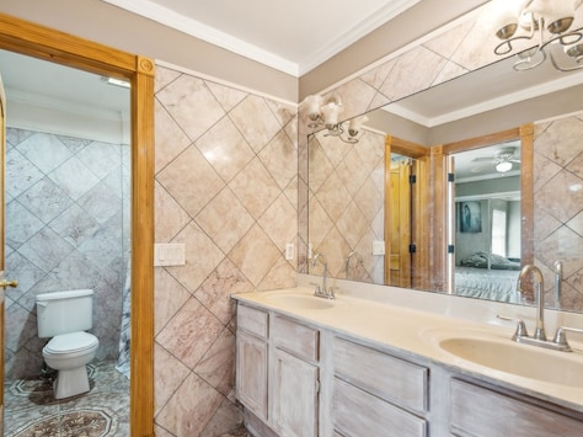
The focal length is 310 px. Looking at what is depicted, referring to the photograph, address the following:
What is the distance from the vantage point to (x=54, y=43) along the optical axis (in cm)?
143

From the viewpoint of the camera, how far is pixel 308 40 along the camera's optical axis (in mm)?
2109

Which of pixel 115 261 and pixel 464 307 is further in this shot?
pixel 115 261

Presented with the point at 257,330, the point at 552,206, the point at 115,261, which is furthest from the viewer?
the point at 115,261

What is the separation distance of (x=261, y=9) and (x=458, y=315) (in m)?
1.92

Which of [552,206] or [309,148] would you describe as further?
[309,148]

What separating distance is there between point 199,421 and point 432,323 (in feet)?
4.75

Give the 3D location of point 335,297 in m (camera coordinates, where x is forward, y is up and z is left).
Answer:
(1.95, -0.51, -0.26)

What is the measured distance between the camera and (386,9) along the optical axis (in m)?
1.82

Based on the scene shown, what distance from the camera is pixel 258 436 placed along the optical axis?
1828mm

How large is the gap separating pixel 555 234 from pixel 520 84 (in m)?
0.63

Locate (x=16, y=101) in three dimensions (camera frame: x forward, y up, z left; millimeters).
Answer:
(2605, 1027, 2455)

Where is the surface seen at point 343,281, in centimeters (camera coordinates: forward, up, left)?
(204, -42, -33)

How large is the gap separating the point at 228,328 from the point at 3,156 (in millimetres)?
1645

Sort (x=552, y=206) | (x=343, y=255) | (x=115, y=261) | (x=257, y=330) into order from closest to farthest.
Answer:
(x=552, y=206), (x=257, y=330), (x=343, y=255), (x=115, y=261)

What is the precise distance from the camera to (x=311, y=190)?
2.27 metres

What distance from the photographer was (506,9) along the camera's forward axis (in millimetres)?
1406

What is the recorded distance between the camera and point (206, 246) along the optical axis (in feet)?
6.02

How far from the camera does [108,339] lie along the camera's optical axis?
115 inches

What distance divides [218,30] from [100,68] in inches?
29.9

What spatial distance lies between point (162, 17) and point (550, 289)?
2.29m

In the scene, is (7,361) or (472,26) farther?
(7,361)

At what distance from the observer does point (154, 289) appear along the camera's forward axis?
1629 mm
